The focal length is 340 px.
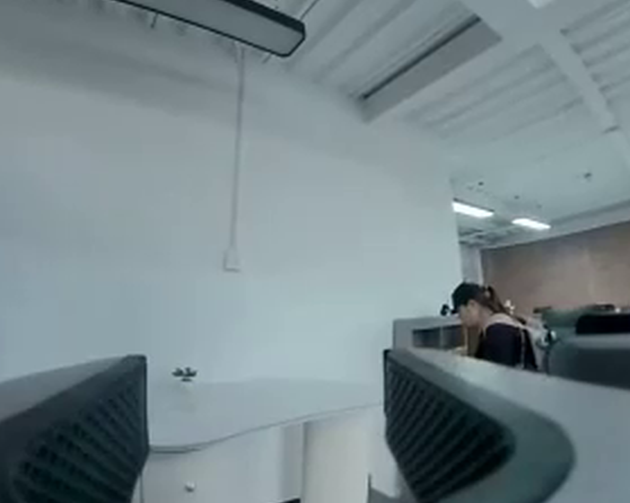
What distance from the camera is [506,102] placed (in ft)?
8.053

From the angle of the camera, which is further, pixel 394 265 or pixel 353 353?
pixel 394 265

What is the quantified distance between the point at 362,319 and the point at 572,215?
6.496 metres

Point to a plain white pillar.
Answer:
(326, 497)

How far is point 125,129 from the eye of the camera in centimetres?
135.6

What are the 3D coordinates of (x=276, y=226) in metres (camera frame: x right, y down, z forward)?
(-0.204, -0.130, 1.815)

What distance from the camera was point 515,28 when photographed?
1.366 meters

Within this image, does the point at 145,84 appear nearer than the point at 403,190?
Yes

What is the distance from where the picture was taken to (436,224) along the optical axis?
2753 millimetres

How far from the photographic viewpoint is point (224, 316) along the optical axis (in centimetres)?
158.6

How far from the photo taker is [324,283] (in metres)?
1.963

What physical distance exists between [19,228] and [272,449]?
1597mm

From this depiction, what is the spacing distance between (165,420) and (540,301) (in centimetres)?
764.0

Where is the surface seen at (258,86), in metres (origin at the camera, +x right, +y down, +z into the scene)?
(-0.324, -0.985, 1.845)

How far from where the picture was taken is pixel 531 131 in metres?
2.962

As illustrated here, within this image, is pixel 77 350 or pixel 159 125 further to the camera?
pixel 159 125

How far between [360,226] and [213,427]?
4.986ft

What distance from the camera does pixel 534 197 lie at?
5.253m
